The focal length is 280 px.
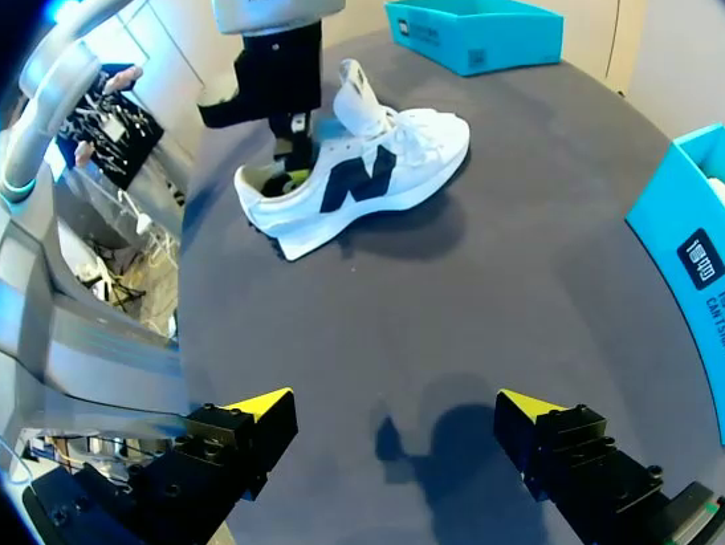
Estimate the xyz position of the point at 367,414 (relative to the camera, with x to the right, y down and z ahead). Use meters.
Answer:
(0.002, 0.136, 0.244)

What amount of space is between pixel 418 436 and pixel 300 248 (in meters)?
0.25

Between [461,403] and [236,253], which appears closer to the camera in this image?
[461,403]

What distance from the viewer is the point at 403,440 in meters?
0.22

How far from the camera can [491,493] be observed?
0.17 meters

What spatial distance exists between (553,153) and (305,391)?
44.5 cm

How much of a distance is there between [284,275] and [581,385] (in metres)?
0.36

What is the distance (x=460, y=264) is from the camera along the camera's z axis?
0.911 ft

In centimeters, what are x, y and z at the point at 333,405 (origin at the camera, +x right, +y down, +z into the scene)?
(-3.2, 13.2, 25.7)

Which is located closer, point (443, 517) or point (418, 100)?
point (443, 517)

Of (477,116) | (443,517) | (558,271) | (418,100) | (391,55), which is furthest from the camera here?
(391,55)

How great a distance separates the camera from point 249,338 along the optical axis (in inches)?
12.68

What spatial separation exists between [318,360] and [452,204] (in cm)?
23.2

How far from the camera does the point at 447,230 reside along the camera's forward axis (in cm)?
29.9

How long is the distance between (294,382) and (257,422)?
0.23m

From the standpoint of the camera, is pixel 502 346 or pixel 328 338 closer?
pixel 502 346

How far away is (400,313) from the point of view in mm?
276

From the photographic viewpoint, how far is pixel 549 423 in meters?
0.06

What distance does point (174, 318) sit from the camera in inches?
39.87

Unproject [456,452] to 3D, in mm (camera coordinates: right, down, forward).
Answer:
(81, 163, 203)

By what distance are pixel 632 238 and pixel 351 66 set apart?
368 mm

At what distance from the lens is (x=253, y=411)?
2.89 inches

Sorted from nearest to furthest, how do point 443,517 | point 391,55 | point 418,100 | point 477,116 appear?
point 443,517 < point 477,116 < point 418,100 < point 391,55
